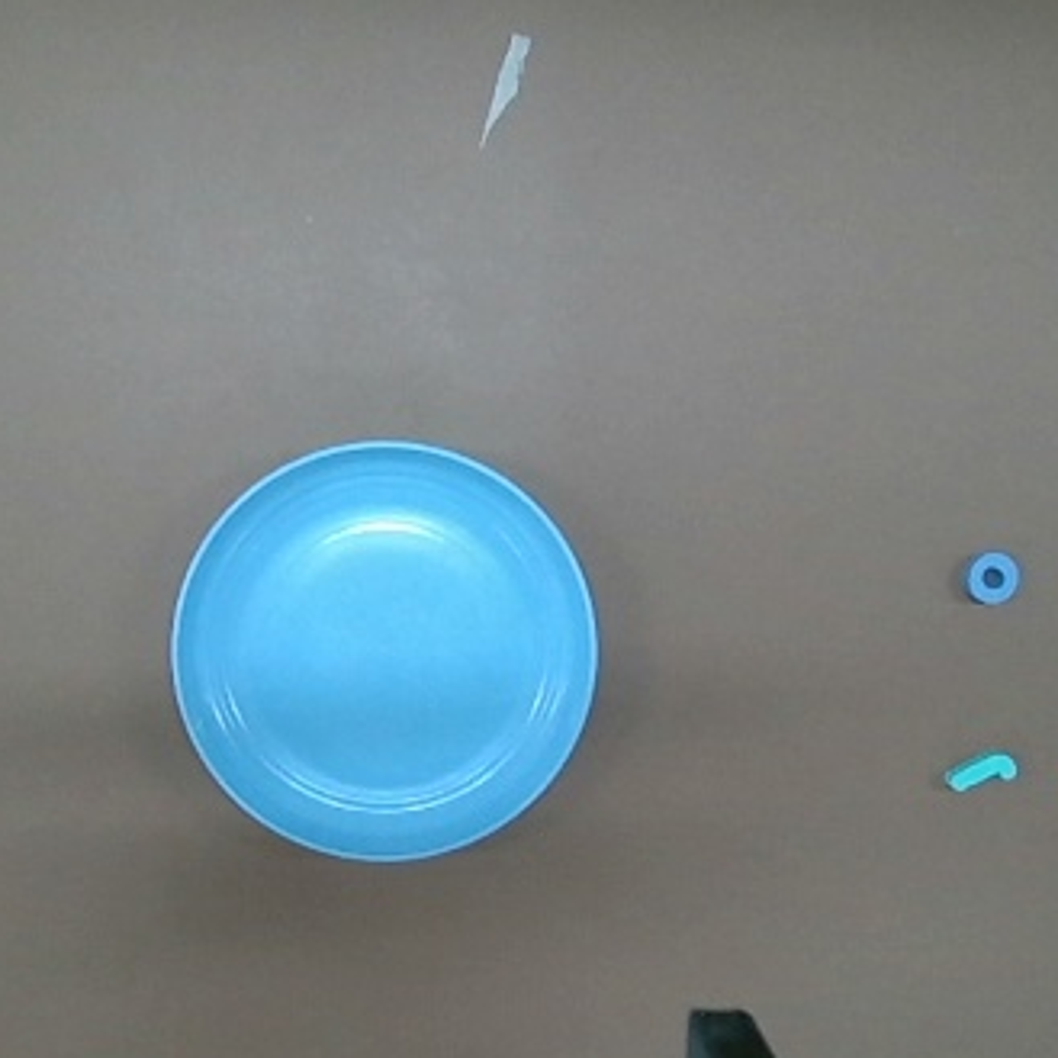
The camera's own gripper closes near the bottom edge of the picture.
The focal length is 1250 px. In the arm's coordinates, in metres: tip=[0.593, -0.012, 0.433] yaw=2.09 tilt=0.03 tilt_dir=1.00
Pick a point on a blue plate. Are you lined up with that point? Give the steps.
Blue plate: pixel (381, 635)
Spot straight below the gripper: (367, 590)
Gap right in the image ≈ 0.007 m
Gap up in the image ≈ -0.021 m
Image right, in the arm's axes = (cos(yaw), sin(yaw)) = (cos(2.09), sin(2.09)) = (-0.496, 0.868)
Image up, in the arm's axes = (-sin(yaw), cos(yaw)) = (-0.868, -0.496)
Move = gap right × image right + gap up × image up = 0.007 × (-0.496, 0.868) + (-0.021) × (-0.868, -0.496) = (0.015, 0.016) m
Goal = tip + move = (0.593, -0.012) + (0.015, 0.016) = (0.608, 0.004) m
Distance to move = √(0.015² + 0.016²) = 0.022 m
Lined up (within 0.02 m)? 0.022 ≥ 0.02, so no
